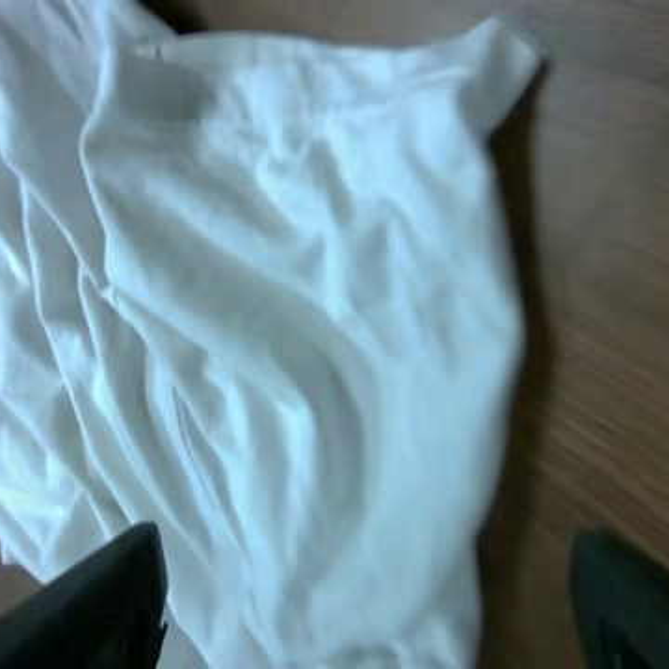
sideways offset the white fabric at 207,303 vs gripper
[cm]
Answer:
Best guess: 6.0 cm to the left.
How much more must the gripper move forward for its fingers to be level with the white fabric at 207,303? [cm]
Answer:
12.0 cm along the approach axis.
